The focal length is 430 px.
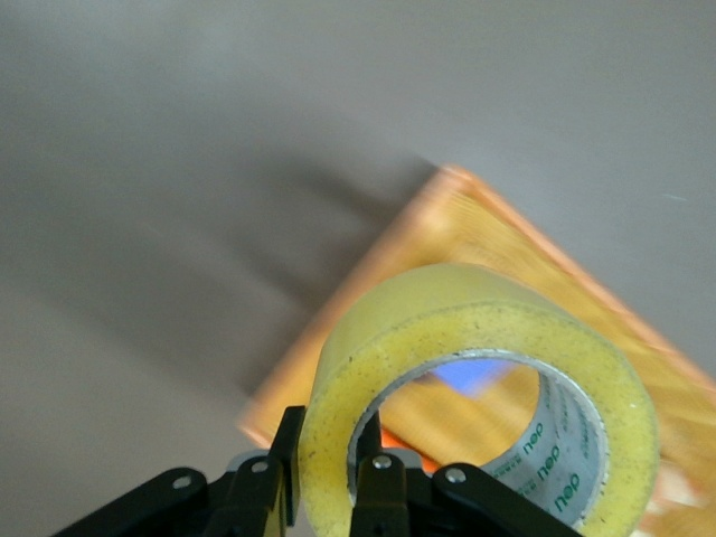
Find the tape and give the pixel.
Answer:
(481, 392)

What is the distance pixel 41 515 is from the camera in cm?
48.1

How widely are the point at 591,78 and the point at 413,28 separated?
150mm

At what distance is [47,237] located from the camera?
16.63 inches

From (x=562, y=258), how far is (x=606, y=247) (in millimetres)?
94

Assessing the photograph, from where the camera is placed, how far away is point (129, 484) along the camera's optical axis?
18.33 inches

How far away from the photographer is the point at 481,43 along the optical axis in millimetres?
351

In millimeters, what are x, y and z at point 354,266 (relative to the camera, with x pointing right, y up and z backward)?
(-6, 3, -396)

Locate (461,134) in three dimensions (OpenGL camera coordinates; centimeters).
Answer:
(8.5, 11.5, -36.5)

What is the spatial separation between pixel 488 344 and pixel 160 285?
37.8 centimetres

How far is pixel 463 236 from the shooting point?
0.372 meters

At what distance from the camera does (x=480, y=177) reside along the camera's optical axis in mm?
370

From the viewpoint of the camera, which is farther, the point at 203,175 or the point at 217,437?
the point at 217,437

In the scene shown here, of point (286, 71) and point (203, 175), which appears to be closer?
point (286, 71)

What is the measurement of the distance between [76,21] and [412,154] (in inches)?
12.60

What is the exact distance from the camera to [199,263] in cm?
41.1

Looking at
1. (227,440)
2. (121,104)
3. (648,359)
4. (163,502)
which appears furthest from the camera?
(227,440)

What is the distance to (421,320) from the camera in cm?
11.8
